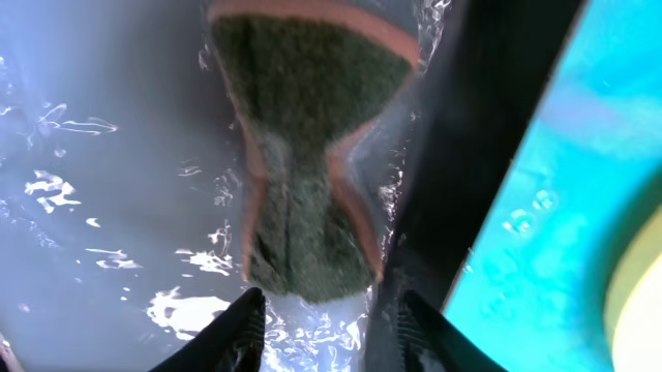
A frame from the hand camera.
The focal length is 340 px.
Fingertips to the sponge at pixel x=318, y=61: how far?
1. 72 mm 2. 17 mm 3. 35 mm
1

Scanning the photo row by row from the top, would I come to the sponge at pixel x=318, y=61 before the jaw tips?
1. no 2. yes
2

